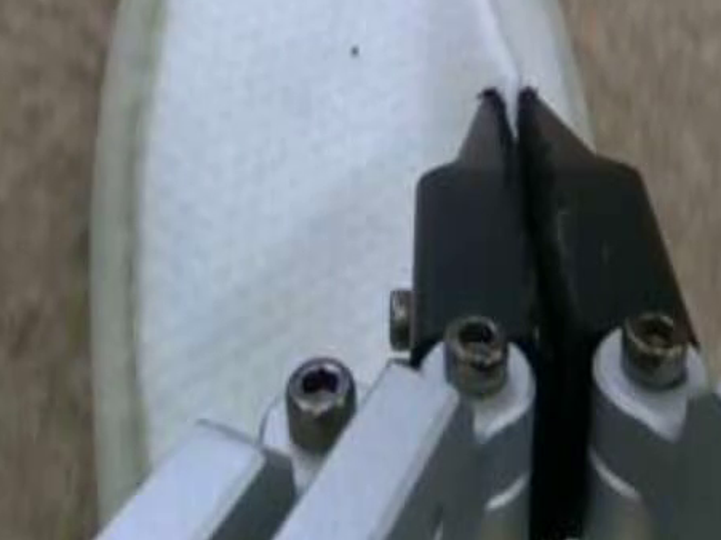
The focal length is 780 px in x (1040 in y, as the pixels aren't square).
How far apart are the surface at 254,385 and the surface at 347,23 in real space, point to point (inches)? Number only.
2.6
Looking at this photo, is the surface at 347,23 farther from the camera than the surface at 705,534? Reply YES or NO.
YES
Quick check: how far is the surface at 318,235 from the surface at 322,53 (inches)? Number only.
1.3
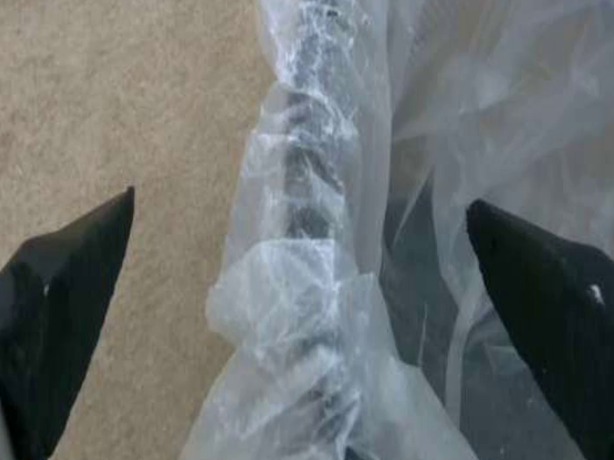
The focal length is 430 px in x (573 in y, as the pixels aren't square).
How far apart are the surface at 11,210 and the surface at 129,170 in real space, point to point (inches)? Number only.
4.2
Looking at this photo, is the surface at 150,454 farther from the camera than the surface at 129,170? Reply YES or NO.
NO
Quick check: how far is the surface at 132,299 from the surface at 150,454 (inches)? Number only.
3.6
